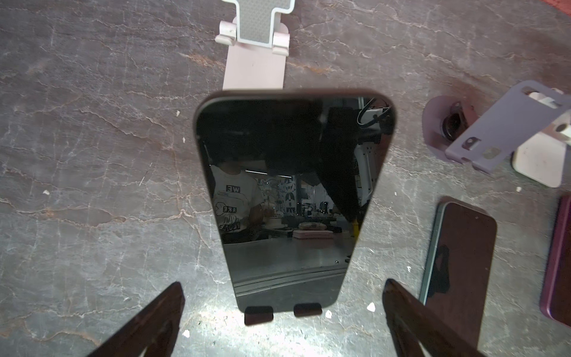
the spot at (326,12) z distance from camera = 10.1 inches
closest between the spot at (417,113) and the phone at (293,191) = the phone at (293,191)
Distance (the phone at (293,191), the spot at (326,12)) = 10.7 inches
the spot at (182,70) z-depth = 9.0 inches
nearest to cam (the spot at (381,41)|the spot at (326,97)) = the spot at (326,97)
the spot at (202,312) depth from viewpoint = 7.8 inches
